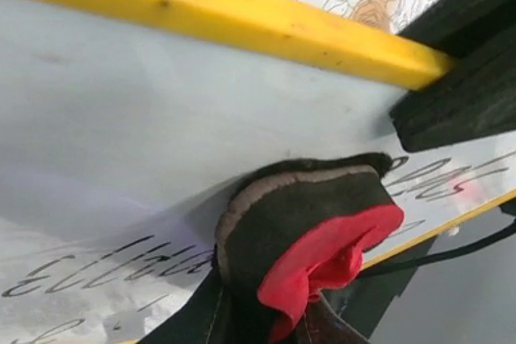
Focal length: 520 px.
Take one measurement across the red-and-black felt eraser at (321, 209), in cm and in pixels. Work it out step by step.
Physical size ≈ 4.3 cm
Opposite edges: (230, 289), (385, 155)
Apparent size = sqrt((385 - 230)^2 + (289 - 155)^2) = 205 px
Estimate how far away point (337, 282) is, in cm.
11.3
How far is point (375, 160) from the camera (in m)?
0.110
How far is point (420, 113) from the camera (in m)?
0.087
